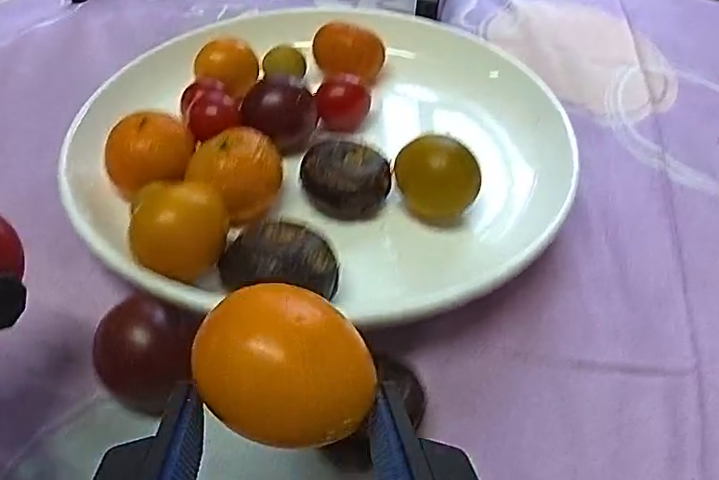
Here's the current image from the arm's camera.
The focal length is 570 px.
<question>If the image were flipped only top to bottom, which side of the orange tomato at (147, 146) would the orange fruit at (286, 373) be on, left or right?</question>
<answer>Right</answer>
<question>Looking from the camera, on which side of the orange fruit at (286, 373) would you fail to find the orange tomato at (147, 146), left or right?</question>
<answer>Right</answer>
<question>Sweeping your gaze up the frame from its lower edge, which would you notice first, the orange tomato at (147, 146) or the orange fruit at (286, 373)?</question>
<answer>The orange fruit</answer>
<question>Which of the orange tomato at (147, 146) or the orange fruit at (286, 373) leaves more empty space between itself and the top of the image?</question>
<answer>The orange fruit</answer>
